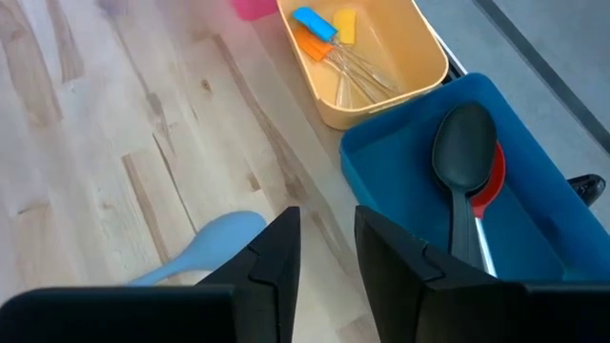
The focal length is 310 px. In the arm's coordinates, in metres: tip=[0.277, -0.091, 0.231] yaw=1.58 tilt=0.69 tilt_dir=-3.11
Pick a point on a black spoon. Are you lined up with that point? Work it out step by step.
Black spoon: at (465, 163)
Going straight down, the gripper lands at: (316, 259)
Error right in the picture ≈ 0.161 m
Error up in the picture ≈ 0.097 m
Picture right, in the arm's axes = (cos(yaw), sin(yaw)) = (cos(1.58), sin(1.58)) = (-0.009, 1.000)
Picture up, in the arm's axes = (-sin(yaw), cos(yaw)) = (-1.000, -0.009)
Move = error right × picture right + error up × picture up = 0.161 × (-0.009, 1.000) + 0.097 × (-1.000, -0.009) = (-0.098, 0.160) m
New position = tip + move = (0.277, -0.091) + (-0.098, 0.160) = (0.179, 0.069) m
Length of the move = √((-0.098)² + 0.160²) = 0.188 m
Lined up (within 0.02 m)? 0.188 ≥ 0.02, so no
